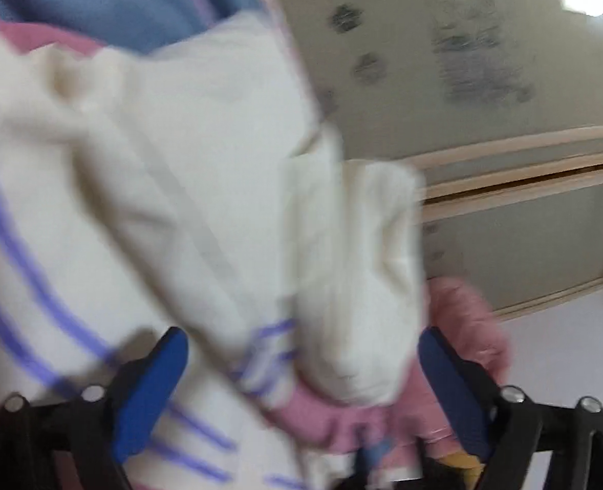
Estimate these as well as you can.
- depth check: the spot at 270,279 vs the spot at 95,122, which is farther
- The spot at 270,279 is the farther one.
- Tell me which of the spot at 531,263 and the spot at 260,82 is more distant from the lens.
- Farther: the spot at 531,263
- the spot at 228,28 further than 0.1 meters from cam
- Yes.
